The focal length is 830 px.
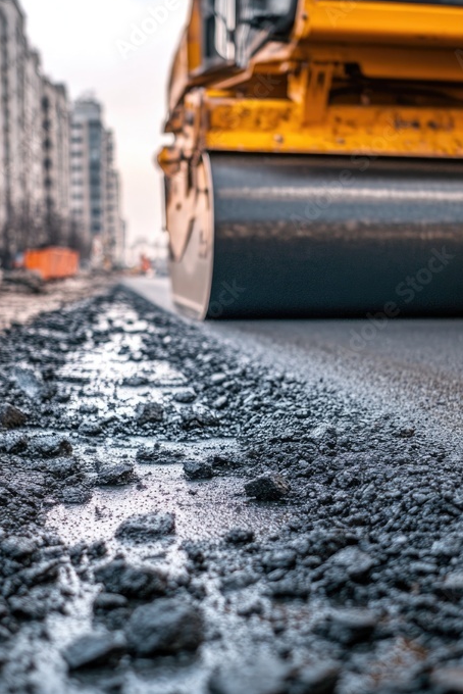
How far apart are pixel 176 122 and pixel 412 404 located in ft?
18.7

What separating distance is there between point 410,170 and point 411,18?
3.07 feet

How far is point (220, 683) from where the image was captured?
1220mm

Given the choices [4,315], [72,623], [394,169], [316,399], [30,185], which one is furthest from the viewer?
[30,185]

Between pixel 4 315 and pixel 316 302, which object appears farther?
pixel 4 315

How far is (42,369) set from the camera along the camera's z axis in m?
4.38

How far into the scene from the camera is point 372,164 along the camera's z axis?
539 cm

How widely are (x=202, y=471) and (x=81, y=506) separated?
0.37 m

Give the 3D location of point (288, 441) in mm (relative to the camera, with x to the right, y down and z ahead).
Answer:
(179, 297, 2604)

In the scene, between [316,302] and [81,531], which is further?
[316,302]

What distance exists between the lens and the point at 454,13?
5.14 metres

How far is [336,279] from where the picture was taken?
5.36m

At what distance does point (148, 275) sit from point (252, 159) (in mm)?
39535

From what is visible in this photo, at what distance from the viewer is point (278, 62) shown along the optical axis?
222 inches

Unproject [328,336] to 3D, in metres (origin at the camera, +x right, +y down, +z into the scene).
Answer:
(0.59, -0.07, 5.00)

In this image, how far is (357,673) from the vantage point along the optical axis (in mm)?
1261

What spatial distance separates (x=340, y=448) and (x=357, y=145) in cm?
338

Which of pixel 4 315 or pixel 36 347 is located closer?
pixel 36 347

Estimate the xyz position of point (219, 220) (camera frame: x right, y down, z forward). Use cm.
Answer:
(-7, -79, 522)

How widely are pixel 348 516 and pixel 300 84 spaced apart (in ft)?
13.5

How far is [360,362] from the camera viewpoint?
13.0 ft

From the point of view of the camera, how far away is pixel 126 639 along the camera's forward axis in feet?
4.57

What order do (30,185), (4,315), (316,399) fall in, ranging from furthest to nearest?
(30,185), (4,315), (316,399)
